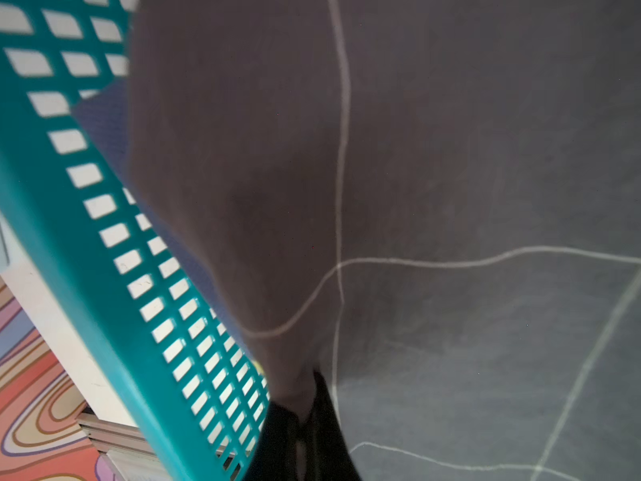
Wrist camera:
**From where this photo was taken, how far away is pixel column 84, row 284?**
0.085 m.

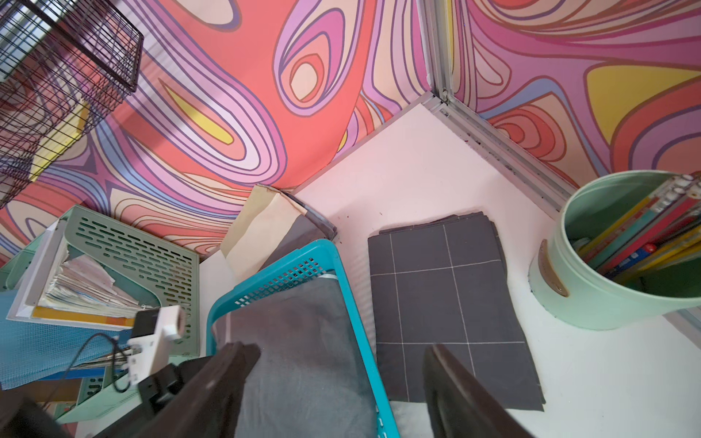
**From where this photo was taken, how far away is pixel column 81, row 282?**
0.423 m.

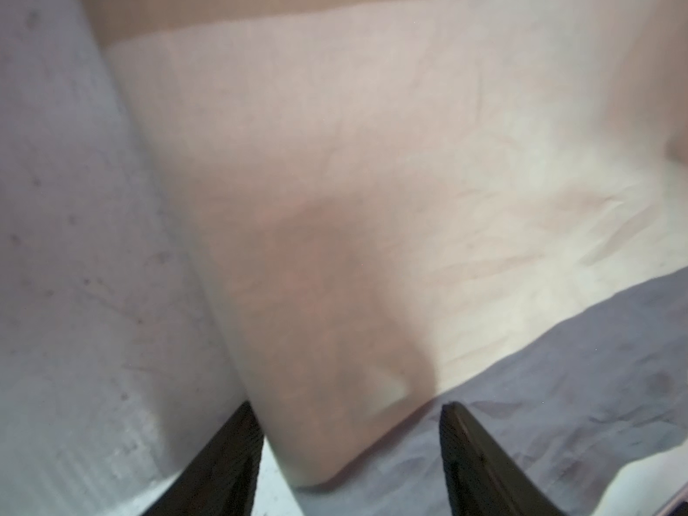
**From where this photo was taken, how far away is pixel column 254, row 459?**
0.095 m.

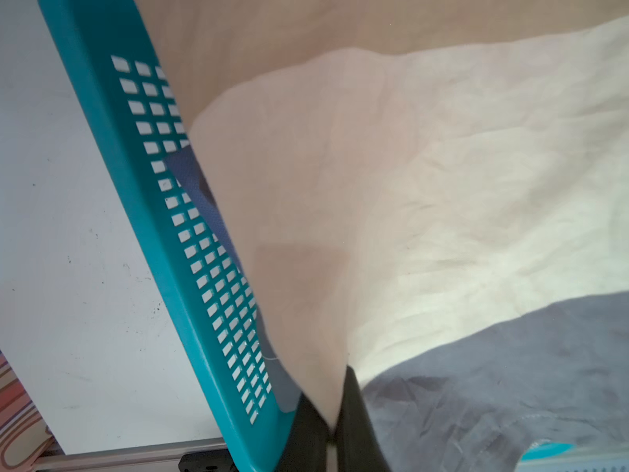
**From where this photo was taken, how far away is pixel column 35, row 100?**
0.251 m.

